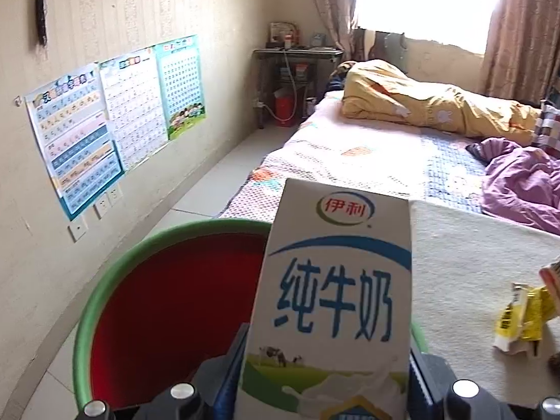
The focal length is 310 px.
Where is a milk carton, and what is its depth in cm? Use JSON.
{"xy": [320, 412], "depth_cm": 8.3}
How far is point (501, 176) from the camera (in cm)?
103.2
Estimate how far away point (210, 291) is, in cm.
27.7
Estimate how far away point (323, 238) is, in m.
0.107
